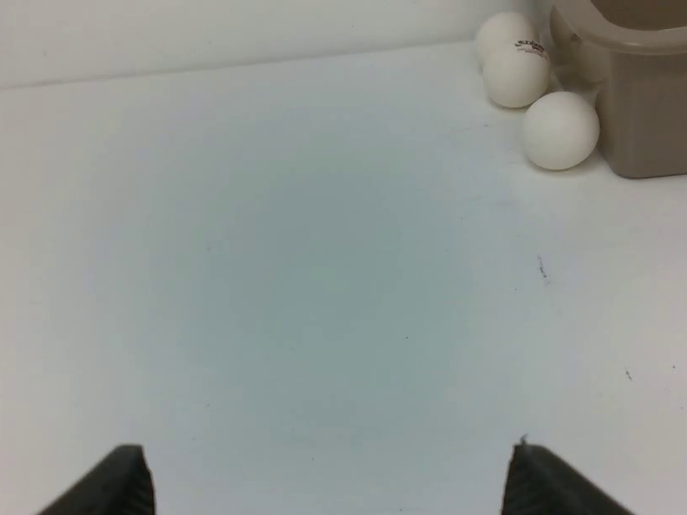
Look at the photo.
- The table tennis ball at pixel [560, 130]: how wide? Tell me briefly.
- I'd say 4.0cm.
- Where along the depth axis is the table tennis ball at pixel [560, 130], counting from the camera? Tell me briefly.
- The depth is 41.1cm.
